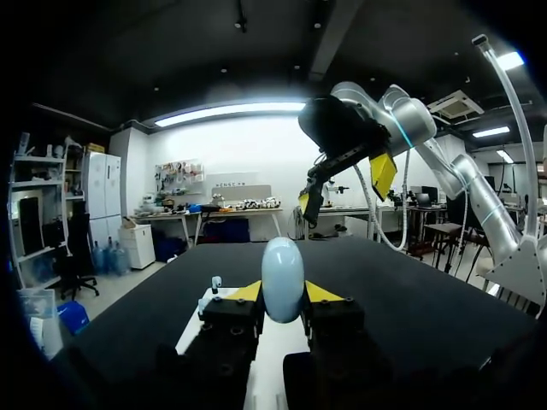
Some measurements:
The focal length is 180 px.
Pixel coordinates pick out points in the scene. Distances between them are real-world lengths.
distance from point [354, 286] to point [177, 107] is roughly 3.74 m
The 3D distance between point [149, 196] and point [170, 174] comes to 0.59 m.
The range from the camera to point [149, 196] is 2.70 m.
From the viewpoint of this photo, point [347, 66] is 2.19 m away.
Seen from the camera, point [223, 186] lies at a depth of 2.98 m.
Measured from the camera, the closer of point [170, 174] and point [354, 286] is point [354, 286].
